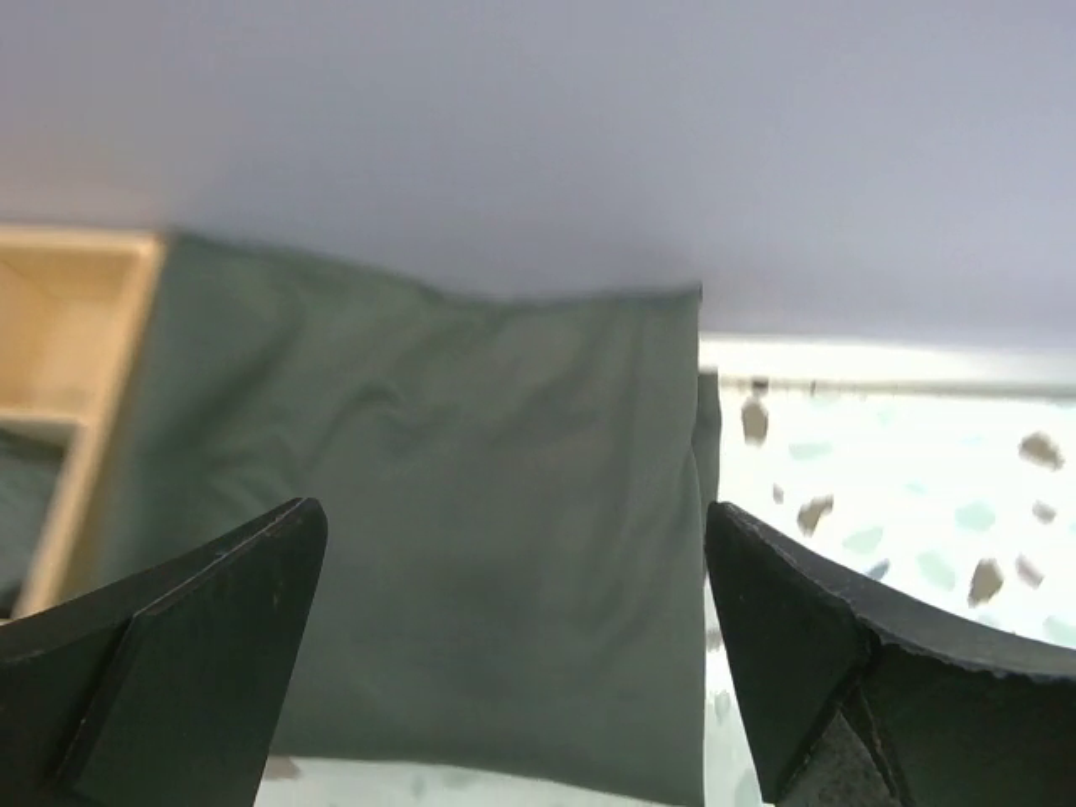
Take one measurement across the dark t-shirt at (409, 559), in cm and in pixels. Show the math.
Actual size ≈ 19.0 cm
Endpoints: (389, 757), (438, 293)
Size in the image = √((438 − 389)² + (757 − 293)²) = 467 px
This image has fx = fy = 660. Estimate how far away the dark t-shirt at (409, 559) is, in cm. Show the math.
Depth = focal length × actual size / size in the image = 660 × 19.0 / 467 = 26.9 cm
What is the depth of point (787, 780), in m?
0.10
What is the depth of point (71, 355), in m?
0.29
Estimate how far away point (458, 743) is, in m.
0.23
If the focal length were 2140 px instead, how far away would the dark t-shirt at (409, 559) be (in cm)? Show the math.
Depth = focal length × actual size / size in the image = 2140 × 19.0 / 467 = 87.1 cm
